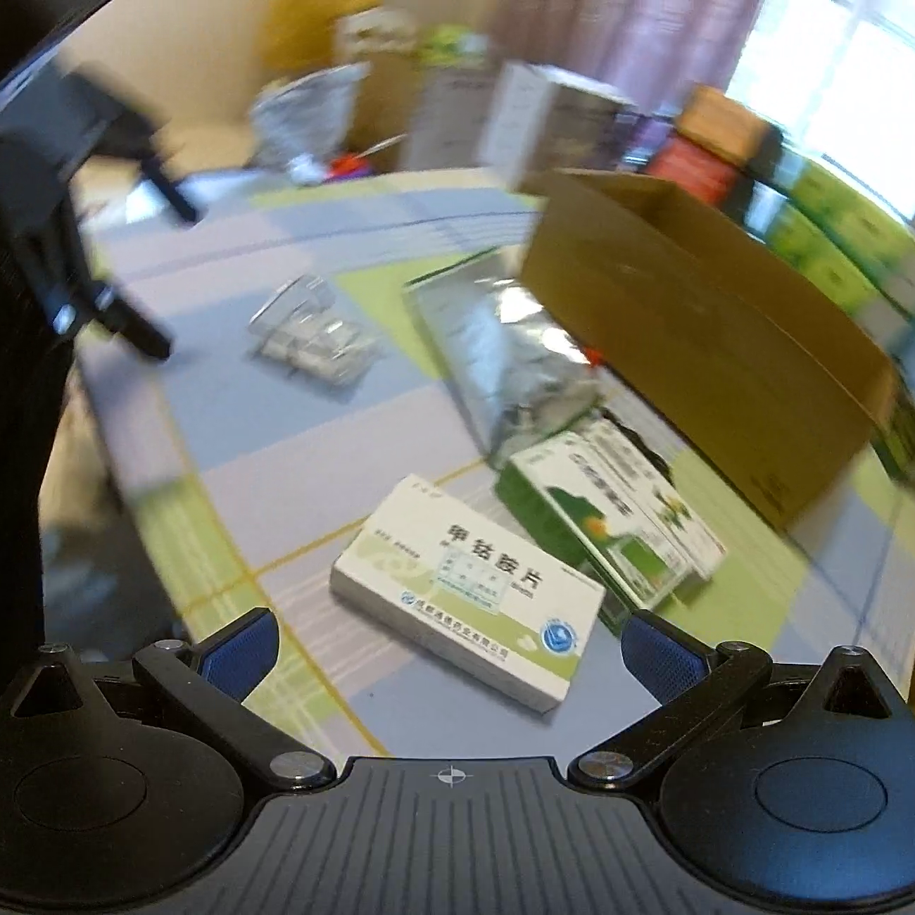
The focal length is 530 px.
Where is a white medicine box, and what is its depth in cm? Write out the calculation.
Pixel: (474, 585)
Opposite edges: (362, 527), (581, 658)
Size in the image = sqrt((581 - 362)^2 + (658 - 527)^2) = 255 px
True size ≈ 12.5 cm
Depth = focal length * true size / size in the image = 530 * 12.5 / 255 = 26.0 cm
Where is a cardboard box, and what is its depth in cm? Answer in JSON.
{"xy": [699, 296], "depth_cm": 35.0}
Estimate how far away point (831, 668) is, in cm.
6.8
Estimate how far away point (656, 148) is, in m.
0.608
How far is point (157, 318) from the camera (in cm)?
34.4
